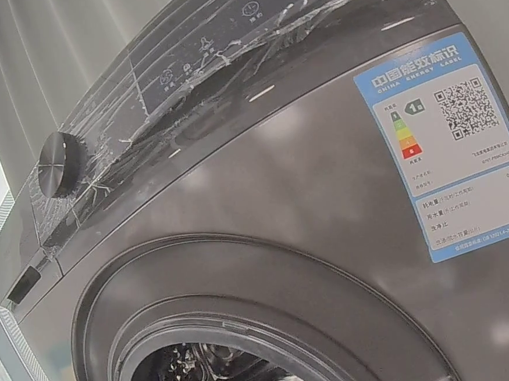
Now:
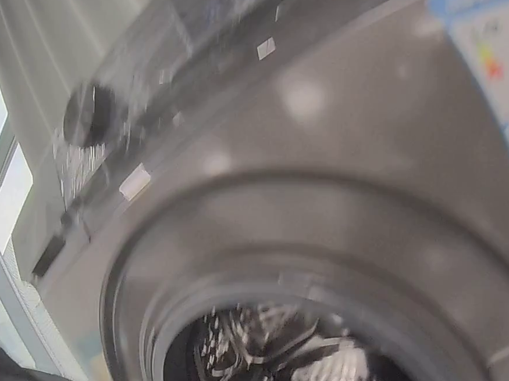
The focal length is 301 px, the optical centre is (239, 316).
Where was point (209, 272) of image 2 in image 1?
[165, 312]
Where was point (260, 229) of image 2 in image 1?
[207, 280]
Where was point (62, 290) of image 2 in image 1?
[36, 315]
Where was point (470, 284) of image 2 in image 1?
[383, 336]
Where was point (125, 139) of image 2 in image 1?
[92, 192]
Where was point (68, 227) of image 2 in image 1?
[42, 263]
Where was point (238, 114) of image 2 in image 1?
[186, 183]
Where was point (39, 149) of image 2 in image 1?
[17, 160]
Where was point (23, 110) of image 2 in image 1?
[3, 120]
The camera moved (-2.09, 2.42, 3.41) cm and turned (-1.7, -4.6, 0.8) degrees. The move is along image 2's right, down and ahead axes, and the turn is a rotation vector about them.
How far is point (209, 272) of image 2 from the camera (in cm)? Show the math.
Match in image 1: (165, 312)
Lens distortion: small
With the camera's turn undone = (165, 312) rotated by (1.7, 4.6, -0.8) degrees = (190, 304)
Parallax in y = 304 - 272 = 32 px
Pixels from centre = 304 - 316 = -12 px
Depth = (focal length × move down - pixels from centre × move ahead) / parallax = (301 × 2.42 - (-12) × 3.41) / 32 = (728.42 - (-40.92)) / 32 = 769.34 / 32 = 24.0 cm
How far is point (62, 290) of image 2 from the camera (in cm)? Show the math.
Match in image 1: (36, 315)
Lens distortion: too large to triangulate
Depth by eye ≈ 34.7 cm
